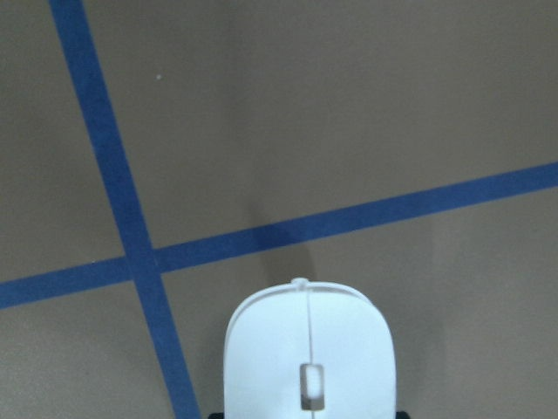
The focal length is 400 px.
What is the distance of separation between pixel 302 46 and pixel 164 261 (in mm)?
93

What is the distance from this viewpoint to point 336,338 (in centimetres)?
12.1

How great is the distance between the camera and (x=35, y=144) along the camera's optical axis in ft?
0.456

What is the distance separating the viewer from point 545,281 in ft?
0.569

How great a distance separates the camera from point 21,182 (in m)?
0.142

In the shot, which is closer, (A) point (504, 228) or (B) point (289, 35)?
(B) point (289, 35)

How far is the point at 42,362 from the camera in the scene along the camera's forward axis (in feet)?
0.515

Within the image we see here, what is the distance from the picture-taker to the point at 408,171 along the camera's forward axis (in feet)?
0.511

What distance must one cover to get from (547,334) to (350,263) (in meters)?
0.100

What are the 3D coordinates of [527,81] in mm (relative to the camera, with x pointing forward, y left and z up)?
(152, -93, 49)

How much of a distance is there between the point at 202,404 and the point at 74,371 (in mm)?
52

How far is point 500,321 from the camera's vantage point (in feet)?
0.578

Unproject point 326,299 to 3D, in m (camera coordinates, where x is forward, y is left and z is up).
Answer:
(0.121, -0.014, -0.027)

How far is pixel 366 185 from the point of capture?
0.155m

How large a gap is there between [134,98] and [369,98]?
8.3 centimetres

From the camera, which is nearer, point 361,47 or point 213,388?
point 361,47

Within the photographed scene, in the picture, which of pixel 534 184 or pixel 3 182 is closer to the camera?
pixel 3 182

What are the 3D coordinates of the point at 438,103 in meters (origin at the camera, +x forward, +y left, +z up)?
(0.150, -0.059, 0.040)

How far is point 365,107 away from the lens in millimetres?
148

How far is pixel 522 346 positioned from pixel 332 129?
0.432 feet

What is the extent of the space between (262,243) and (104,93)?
0.077 metres
